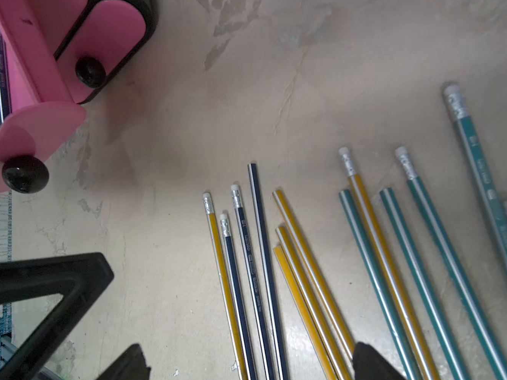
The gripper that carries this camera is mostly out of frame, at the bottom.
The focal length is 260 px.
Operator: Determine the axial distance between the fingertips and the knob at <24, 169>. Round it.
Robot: About 14 centimetres along the axis.
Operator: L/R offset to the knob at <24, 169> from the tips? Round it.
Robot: Probably 19 centimetres left.
